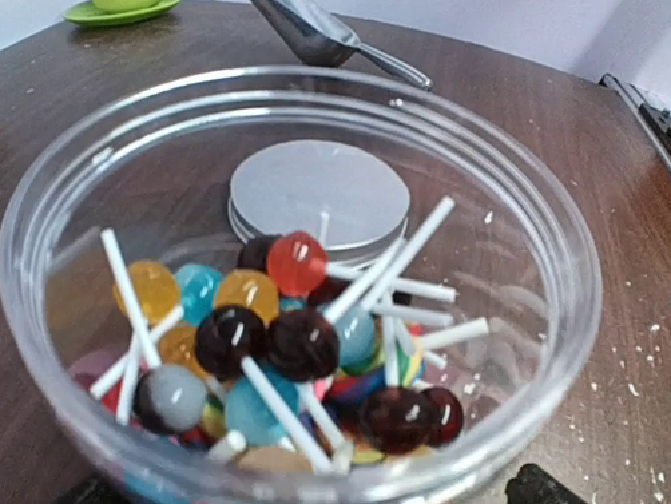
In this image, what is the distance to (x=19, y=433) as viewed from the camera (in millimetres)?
114

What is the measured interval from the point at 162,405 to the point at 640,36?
673 millimetres

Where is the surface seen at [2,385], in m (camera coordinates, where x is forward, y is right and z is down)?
(0.125, -0.119, 0.047)

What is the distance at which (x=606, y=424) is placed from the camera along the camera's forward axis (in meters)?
0.143

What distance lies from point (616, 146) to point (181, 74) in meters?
0.372

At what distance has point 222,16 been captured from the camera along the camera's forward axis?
47.0 centimetres

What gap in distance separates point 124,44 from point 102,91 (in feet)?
0.402

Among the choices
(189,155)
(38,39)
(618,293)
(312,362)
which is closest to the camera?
(312,362)

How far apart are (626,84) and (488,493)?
60.2cm

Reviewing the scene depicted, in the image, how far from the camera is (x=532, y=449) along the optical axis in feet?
0.441

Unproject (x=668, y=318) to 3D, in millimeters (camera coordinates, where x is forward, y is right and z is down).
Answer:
(189, 174, 33)

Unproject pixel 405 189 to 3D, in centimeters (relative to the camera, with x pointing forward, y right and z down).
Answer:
(21.5, 3.4, -3.0)

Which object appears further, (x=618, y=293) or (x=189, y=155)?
(x=189, y=155)

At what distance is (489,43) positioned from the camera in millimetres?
546

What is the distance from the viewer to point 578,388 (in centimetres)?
15.5

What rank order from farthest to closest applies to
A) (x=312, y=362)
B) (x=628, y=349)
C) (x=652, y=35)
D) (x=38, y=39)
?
(x=652, y=35)
(x=38, y=39)
(x=628, y=349)
(x=312, y=362)

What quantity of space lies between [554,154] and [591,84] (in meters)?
0.262

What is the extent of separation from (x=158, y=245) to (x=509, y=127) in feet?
0.870

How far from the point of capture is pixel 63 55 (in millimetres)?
363

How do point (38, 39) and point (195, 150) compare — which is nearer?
point (195, 150)

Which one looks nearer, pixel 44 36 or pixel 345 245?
pixel 345 245

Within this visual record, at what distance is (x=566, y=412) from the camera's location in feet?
0.480

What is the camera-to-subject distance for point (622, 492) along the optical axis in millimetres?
122
